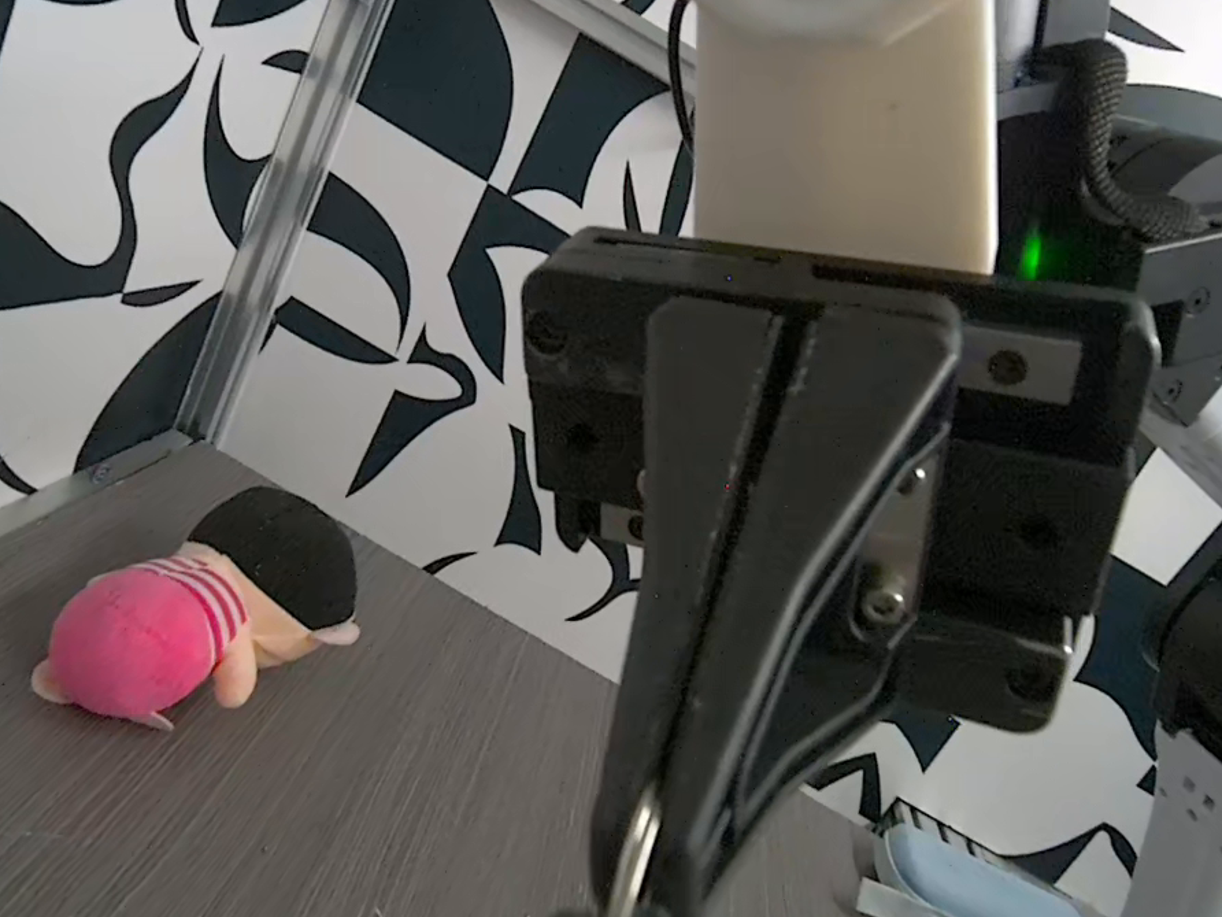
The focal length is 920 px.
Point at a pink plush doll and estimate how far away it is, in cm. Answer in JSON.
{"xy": [213, 612], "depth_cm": 51.4}
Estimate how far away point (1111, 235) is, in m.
0.219
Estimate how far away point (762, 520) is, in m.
0.116
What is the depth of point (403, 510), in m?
0.866
